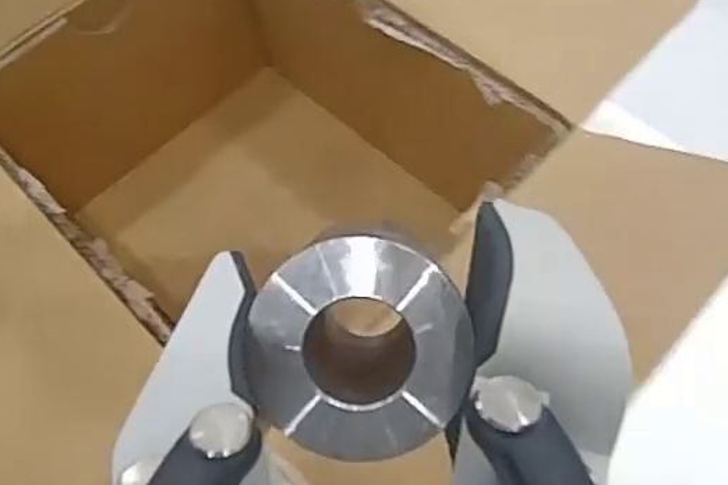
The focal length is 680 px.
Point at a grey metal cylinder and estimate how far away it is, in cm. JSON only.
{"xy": [357, 353], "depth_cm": 11.1}
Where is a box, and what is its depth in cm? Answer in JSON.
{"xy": [172, 77], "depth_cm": 52.8}
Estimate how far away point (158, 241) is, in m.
0.517
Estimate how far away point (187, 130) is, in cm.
56.8
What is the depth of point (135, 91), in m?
0.512
